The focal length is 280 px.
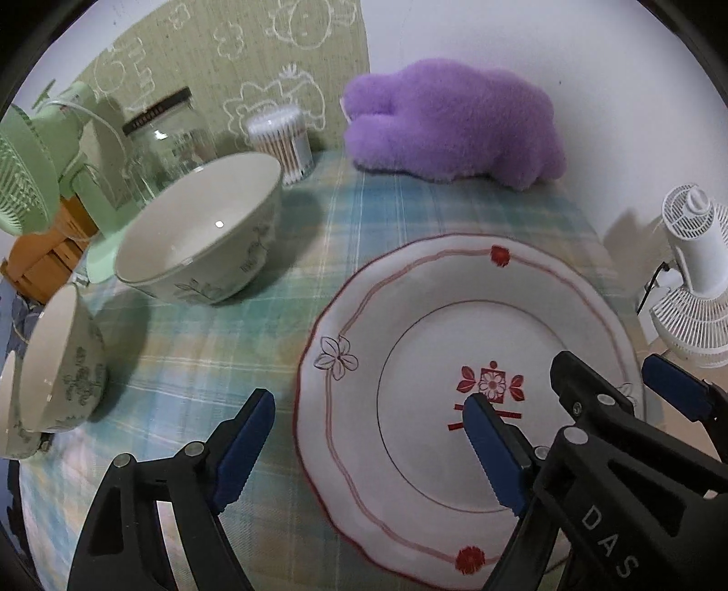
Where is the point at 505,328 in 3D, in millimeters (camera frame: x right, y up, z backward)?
(77, -7, -143)

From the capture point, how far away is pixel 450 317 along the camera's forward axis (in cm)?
14.9

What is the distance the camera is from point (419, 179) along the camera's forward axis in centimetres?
23.8

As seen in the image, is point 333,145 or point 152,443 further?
point 333,145

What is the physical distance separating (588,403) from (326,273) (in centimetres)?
16.6

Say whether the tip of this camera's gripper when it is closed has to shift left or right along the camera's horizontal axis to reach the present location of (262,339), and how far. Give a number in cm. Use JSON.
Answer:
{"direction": "left", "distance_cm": 6.4}

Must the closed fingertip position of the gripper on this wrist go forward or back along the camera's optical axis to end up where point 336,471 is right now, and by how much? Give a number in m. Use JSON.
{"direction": "back", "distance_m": 0.034}

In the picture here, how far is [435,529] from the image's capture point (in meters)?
0.09

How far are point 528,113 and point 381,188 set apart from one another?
6.39 inches

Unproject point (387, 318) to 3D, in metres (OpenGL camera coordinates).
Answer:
(0.010, 0.000, -0.141)

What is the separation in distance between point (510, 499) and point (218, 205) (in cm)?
23.9

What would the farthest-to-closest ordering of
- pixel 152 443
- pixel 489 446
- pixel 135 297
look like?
pixel 135 297, pixel 152 443, pixel 489 446

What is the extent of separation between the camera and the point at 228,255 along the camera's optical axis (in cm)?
12.3

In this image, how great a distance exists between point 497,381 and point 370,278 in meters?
0.09

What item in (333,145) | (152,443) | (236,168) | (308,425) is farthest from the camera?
(333,145)

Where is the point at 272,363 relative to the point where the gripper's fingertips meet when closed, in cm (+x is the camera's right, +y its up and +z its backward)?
(-5.5, 0.8, -2.4)

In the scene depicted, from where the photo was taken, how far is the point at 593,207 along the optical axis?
324 millimetres

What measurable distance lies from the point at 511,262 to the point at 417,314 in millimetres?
64

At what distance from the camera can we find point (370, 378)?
5.18 inches

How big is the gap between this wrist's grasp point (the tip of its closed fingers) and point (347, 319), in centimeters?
3.5

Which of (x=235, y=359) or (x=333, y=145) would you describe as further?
(x=333, y=145)

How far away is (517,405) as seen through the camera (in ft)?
0.41

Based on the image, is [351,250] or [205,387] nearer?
[205,387]

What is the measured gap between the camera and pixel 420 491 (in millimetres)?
108

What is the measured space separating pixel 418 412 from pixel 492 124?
233 millimetres

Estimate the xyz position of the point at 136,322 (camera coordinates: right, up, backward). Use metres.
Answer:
(-0.201, -0.004, -0.183)

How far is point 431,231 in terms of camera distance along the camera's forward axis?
19.9 centimetres
